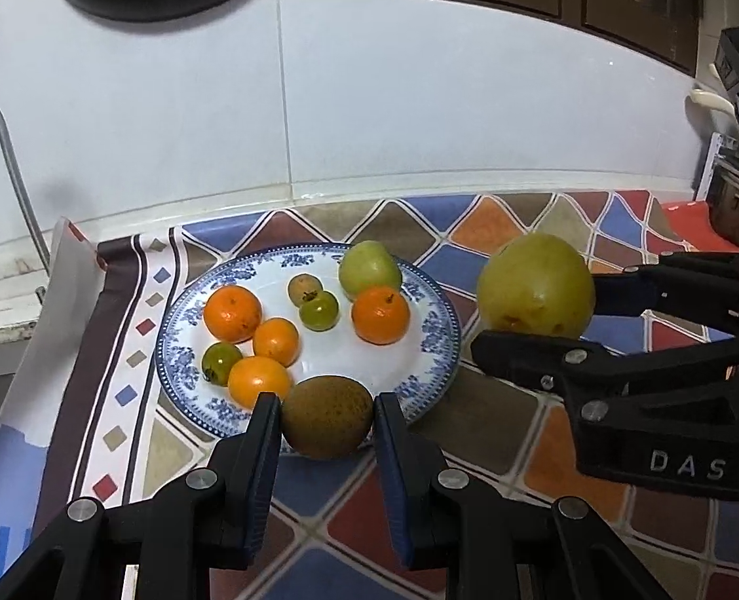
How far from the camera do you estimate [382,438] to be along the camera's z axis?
10.1 cm

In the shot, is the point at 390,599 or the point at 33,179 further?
the point at 33,179

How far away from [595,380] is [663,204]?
0.646m

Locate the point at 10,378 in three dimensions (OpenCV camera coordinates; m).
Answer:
(-0.325, 0.073, 0.253)

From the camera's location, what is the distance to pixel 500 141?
41.5 cm

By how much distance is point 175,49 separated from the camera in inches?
10.52

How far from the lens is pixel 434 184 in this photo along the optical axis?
16.54 inches

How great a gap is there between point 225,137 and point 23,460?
31.9cm

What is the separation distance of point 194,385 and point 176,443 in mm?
40

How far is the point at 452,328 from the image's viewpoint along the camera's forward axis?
28.4 centimetres

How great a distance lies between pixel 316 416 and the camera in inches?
4.24

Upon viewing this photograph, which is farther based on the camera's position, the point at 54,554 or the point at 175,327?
the point at 175,327

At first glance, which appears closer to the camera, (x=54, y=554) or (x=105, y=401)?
(x=54, y=554)

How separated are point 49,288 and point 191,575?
28.9 cm

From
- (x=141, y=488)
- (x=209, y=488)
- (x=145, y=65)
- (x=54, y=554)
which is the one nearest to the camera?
(x=54, y=554)

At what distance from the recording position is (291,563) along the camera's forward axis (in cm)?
16.1

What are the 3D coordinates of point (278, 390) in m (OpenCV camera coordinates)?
(-0.052, 0.052, 0.223)

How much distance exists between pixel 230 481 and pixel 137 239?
0.325 meters

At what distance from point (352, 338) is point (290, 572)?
168mm

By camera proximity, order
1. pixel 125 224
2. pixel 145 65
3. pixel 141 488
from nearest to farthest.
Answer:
pixel 141 488, pixel 145 65, pixel 125 224

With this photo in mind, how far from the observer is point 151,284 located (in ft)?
1.111

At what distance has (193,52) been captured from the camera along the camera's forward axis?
0.902 ft

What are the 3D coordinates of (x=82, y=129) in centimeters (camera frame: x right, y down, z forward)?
(-25.8, -16.0, 27.6)
